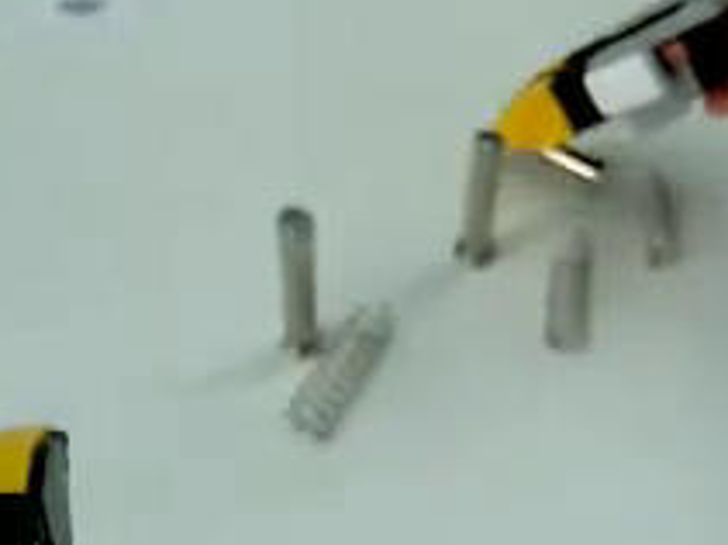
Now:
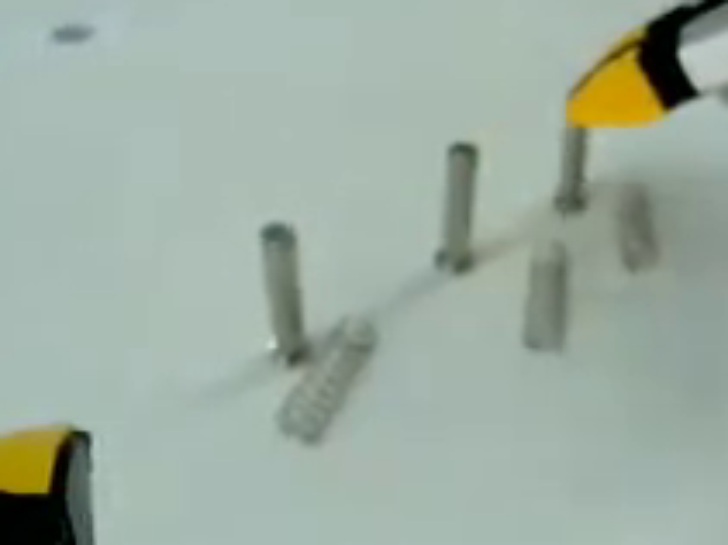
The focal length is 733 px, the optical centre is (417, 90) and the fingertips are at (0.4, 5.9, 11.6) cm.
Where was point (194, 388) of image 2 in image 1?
[199, 378]
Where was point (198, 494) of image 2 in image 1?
[202, 491]
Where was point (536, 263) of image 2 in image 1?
[558, 258]
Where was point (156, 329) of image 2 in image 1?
[162, 315]
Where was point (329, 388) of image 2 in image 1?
[342, 381]
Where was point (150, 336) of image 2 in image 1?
[154, 322]
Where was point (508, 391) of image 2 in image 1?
[525, 389]
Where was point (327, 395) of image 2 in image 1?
[339, 389]
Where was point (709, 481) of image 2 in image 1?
[727, 486]
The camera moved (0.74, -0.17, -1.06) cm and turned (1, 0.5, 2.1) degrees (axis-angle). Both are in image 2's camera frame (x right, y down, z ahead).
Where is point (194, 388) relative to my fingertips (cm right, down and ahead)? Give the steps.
In image 1: (199, 378)
Lens distortion: too large to triangulate
Estimated depth ≈ 24.0 cm
Right of the camera ≈ -8.0 cm
Down from the camera ≈ 10.7 cm
Offset = (right, down, depth) - fingertips = (-8.0, 10.7, 24.0) - (0.4, 5.9, 11.6) = (-8.4, 4.8, 12.4) cm
Is that point where the fingertips would close? no
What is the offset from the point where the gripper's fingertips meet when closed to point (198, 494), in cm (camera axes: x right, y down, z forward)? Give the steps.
In image 1: (202, 491)
Lens distortion: too large to triangulate
Estimated depth ≈ 19.9 cm
Right of the camera ≈ -6.9 cm
Down from the camera ≈ 12.8 cm
Offset = (right, down, depth) - fingertips = (-6.9, 12.8, 19.9) - (0.4, 5.9, 11.6) = (-7.3, 6.9, 8.3) cm
Is that point where the fingertips would close? no
